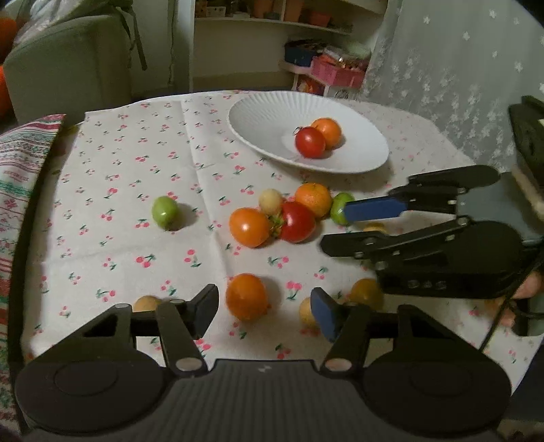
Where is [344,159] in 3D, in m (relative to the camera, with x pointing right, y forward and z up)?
(0.099, 0.291, 0.090)

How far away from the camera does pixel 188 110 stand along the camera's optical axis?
1.197 ft

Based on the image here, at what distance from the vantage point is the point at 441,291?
103mm

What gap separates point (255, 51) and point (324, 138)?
48.71 inches

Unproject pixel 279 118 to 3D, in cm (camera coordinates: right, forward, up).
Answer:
(2.3, 34.2, 16.7)

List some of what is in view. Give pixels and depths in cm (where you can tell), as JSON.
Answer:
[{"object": "orange tomato", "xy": [247, 296], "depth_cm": 16.7}, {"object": "small pale fruit", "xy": [307, 312]}]

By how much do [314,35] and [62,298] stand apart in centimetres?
164.6

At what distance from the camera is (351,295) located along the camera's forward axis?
189 mm

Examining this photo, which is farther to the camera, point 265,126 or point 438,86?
point 438,86

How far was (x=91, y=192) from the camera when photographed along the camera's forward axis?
0.787ft

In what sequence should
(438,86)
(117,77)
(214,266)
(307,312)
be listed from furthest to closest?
1. (438,86)
2. (117,77)
3. (214,266)
4. (307,312)

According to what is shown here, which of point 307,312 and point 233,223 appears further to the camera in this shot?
point 233,223

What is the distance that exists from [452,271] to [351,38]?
154.6 cm

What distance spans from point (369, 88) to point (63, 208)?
1.322m

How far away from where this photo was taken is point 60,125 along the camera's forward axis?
0.278 meters

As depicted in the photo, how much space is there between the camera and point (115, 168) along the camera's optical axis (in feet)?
0.881

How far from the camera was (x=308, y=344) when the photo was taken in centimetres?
17.3

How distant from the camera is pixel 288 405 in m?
0.047
